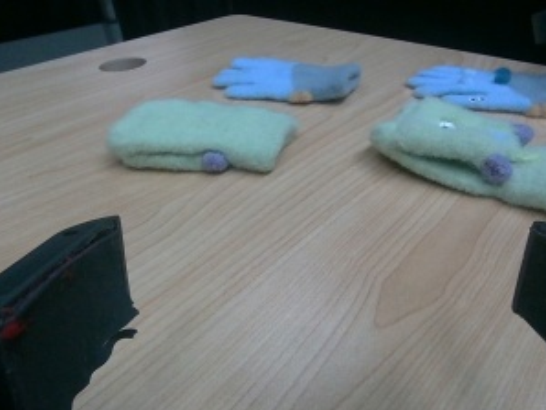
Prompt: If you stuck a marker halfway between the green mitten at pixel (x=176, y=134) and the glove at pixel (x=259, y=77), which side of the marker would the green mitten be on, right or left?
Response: left

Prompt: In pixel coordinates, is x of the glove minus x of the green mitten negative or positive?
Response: positive

